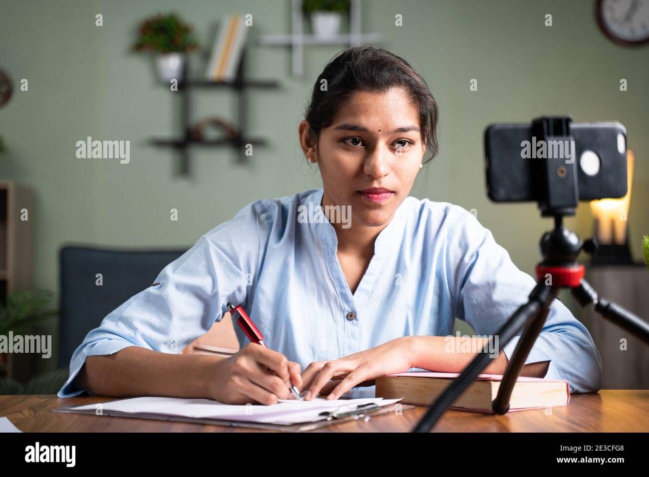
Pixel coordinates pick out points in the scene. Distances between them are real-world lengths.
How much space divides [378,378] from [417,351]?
13cm

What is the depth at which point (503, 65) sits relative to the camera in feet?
9.92

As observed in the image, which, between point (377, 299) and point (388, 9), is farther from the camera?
point (388, 9)

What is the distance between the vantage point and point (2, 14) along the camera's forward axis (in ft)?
9.82

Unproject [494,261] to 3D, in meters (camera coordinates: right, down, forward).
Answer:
(0.34, 0.05, 1.27)

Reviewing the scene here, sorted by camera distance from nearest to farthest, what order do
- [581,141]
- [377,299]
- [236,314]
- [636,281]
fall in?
[581,141]
[236,314]
[377,299]
[636,281]

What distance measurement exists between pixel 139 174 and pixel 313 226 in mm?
1902

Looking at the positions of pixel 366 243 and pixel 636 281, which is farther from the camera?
pixel 636 281

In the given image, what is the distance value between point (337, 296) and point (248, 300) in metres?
0.20

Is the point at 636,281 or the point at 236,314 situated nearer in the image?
the point at 236,314

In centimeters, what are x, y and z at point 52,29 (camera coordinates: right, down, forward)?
(-130, -100, 301)

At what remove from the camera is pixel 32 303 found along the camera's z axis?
259cm

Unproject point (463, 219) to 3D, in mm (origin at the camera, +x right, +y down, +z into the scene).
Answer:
(303, -42, 1381)

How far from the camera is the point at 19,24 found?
3008mm

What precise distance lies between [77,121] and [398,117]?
7.52 feet

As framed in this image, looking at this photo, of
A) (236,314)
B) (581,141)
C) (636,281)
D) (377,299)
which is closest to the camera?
(581,141)

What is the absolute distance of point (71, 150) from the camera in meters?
3.04

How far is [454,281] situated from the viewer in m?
1.32

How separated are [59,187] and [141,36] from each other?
2.69 ft

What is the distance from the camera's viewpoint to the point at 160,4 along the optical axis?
298cm

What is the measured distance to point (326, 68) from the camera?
4.35 ft

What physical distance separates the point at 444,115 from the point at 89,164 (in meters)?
1.72

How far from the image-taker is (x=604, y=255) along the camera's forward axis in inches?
108
